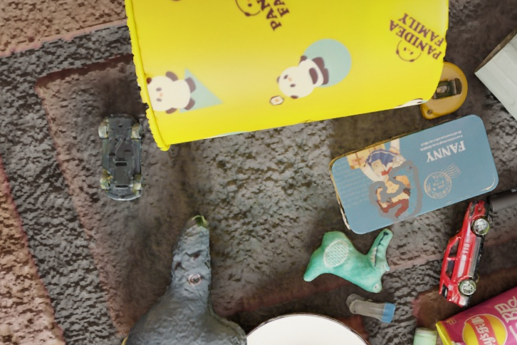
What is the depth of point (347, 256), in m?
0.720
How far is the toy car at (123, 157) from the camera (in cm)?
69.3
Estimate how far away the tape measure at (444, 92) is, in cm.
70.8
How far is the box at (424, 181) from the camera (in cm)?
70.8
